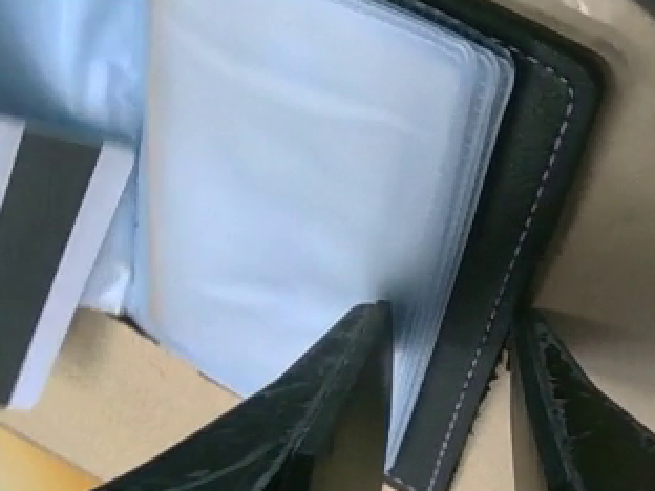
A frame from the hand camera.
which one closer to camera, point 1,422 or point 278,460? Answer in a sentence.

That's point 278,460.

Tell me how far into the scene point 49,307 sits, measured from the camera. Report lengths in cm. Tell me briefly.

19.7 centimeters from the camera.

What's the spatial distance between point 372,120 and point 498,473, in cm? Answer in a sentence.

It's about 7.5 centimeters.

Point 498,473 further away than point 372,120? True or false?

true

Tell me how far into the scene point 345,231 sits, measured from the camera. Report lengths in cm. Tell me briefly.

Around 15.1 centimeters.

How far off is point 1,422 from point 49,307, in cm? Tell me briefly.

Estimated: 8.8 centimeters.

Tell me the distance from the camera to point 462,47. Report lengths in cm. Answer in a sentence.

I'd estimate 12.2 centimeters.

